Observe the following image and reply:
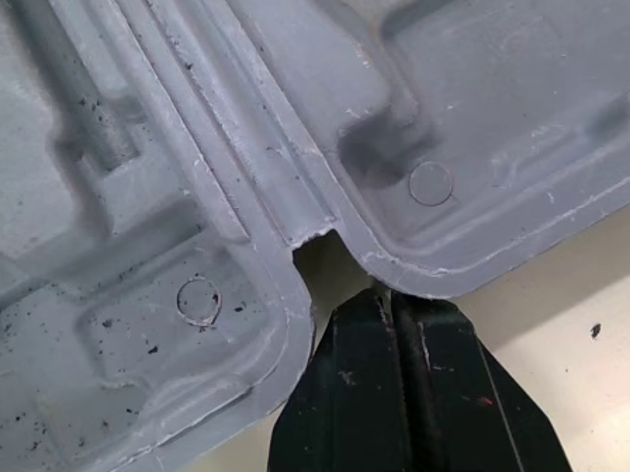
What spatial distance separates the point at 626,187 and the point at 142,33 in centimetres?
7.9

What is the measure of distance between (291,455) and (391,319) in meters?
0.04

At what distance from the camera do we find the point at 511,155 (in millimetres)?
95

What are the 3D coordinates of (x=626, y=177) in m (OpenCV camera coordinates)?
(0.046, -0.009, 0.078)

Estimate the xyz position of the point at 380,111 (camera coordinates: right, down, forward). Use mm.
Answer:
(11, -20, 91)

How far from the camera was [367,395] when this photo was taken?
0.07 meters

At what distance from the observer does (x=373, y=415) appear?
63 mm

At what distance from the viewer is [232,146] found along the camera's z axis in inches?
3.43

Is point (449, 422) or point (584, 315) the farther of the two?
point (584, 315)

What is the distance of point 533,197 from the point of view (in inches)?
3.30

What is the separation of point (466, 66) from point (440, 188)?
24mm

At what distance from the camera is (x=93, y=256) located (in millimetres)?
94

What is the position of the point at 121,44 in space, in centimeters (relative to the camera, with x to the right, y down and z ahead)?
(-3.1, -3.1, 9.1)

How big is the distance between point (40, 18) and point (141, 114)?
0.099 feet

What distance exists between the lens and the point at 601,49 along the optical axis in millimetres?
99

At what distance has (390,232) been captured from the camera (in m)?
0.09

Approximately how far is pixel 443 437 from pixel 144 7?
80mm

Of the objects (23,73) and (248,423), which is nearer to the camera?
(248,423)

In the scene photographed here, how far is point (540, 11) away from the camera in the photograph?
0.330 ft

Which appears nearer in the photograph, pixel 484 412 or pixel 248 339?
pixel 484 412

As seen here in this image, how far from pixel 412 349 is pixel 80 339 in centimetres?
6.0
